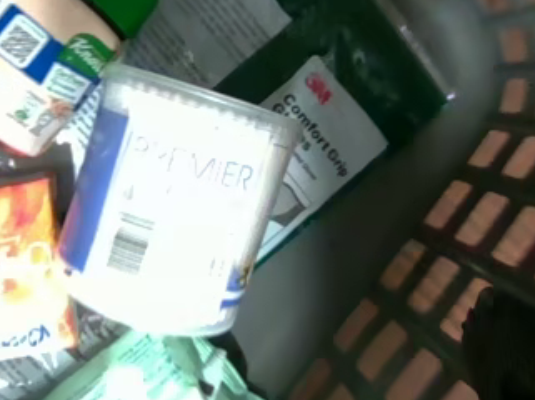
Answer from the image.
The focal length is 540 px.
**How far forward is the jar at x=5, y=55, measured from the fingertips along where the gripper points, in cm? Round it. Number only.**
10

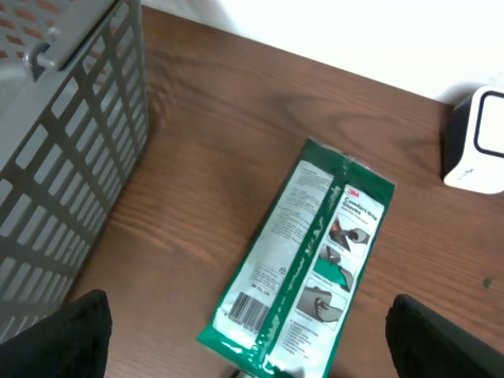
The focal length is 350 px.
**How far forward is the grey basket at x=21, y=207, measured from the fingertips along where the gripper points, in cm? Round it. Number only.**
10

